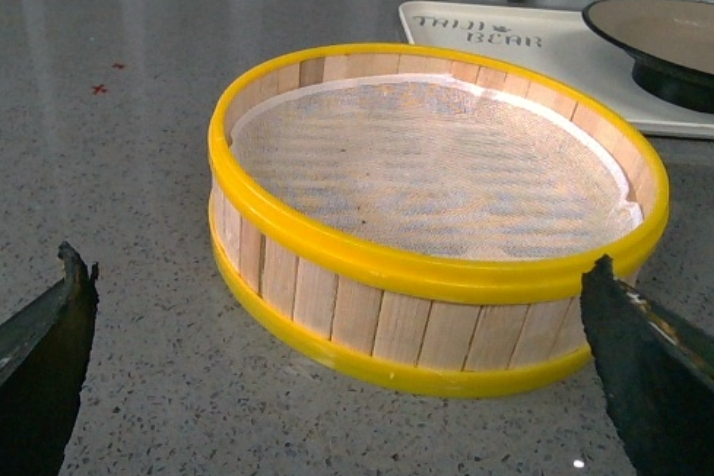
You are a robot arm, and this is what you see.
Question: From the camera, how far is the steamer basket?
a: 10.5 centimeters
b: 5.0 centimeters
c: 21.7 centimeters
Answer: c: 21.7 centimeters

Question: width of the steamer basket?
a: 28.7 centimeters
b: 10.7 centimeters
c: 17.5 centimeters
d: 6.5 centimeters
Answer: c: 17.5 centimeters

